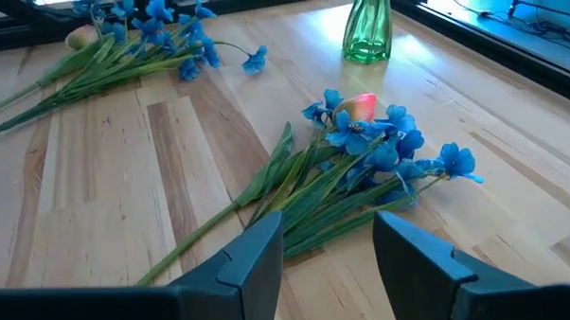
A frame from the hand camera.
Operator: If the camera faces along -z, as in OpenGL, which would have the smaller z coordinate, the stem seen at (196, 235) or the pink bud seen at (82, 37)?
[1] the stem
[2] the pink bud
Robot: 2
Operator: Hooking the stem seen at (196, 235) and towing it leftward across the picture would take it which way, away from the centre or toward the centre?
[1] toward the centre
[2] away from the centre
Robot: 2
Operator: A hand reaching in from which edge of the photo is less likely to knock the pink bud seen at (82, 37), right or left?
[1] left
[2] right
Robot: 2
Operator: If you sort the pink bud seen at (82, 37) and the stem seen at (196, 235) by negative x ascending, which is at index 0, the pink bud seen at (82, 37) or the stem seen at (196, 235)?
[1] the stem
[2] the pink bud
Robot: 1
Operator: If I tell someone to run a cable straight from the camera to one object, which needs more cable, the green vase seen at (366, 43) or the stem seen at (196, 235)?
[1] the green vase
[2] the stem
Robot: 1
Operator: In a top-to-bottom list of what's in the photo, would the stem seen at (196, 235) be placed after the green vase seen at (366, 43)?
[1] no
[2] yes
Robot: 2
